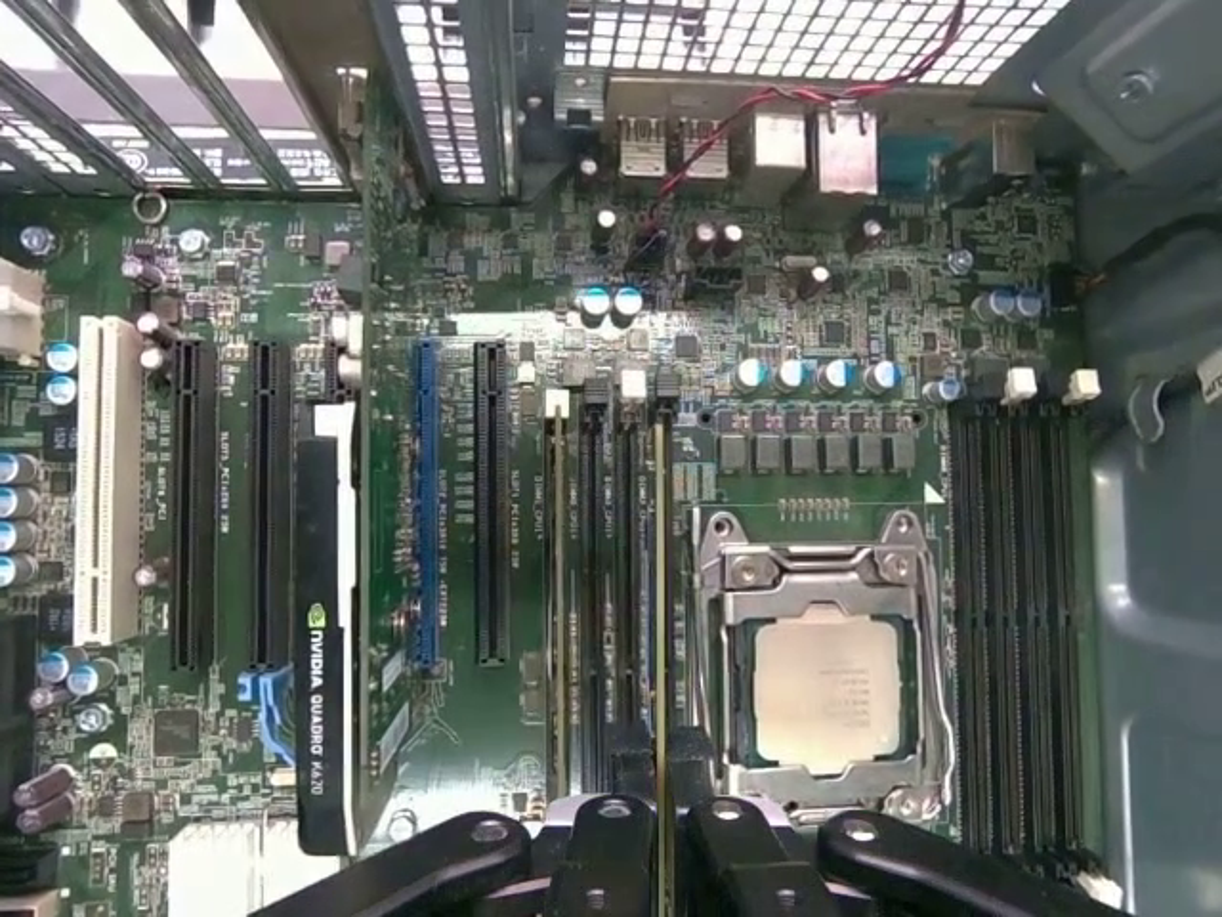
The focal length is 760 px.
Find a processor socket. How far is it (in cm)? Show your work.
Pixel: (825, 667)
Endpoints: (694, 665), (940, 665)
Apparent span = 940 − 694 = 246 px
Actual span ≈ 7.5 cm
Distance = focal length × actual span ÷ apparent span = 760 × 7.5 ÷ 246 = 23.2 cm
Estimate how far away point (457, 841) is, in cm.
10.3
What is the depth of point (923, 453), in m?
0.232
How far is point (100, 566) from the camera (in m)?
0.193
